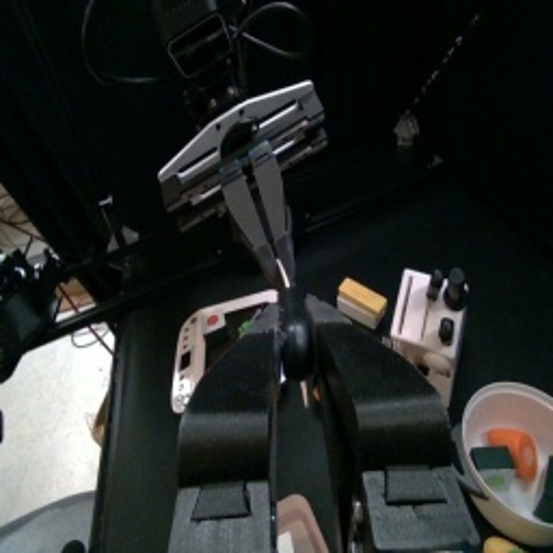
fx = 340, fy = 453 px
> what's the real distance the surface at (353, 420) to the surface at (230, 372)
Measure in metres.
0.032 metres
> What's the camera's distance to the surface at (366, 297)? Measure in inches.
21.6 inches
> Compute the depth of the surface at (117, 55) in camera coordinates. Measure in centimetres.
65.9 centimetres
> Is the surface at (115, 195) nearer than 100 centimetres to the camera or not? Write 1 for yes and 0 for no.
1
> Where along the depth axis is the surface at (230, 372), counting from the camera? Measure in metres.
0.090 metres
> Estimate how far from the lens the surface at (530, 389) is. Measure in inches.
15.0 inches
